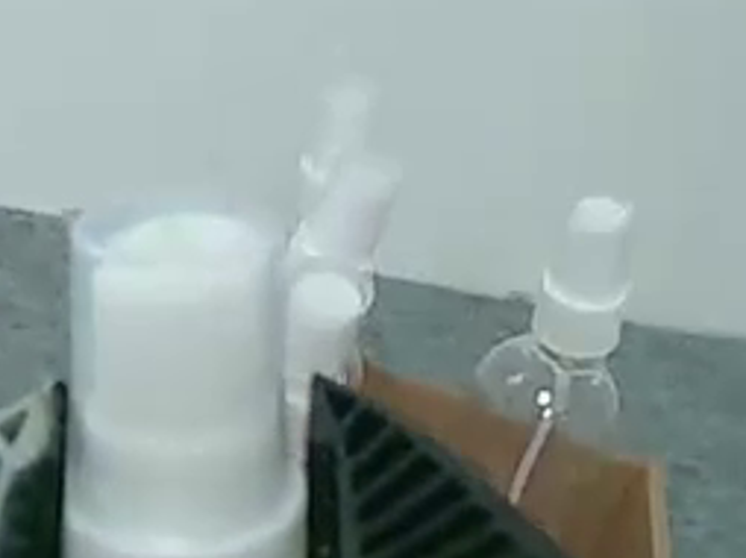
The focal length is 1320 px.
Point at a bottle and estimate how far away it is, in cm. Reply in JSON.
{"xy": [547, 374], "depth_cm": 38.9}
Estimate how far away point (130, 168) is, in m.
0.588
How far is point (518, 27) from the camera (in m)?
0.561
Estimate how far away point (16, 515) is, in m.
0.107
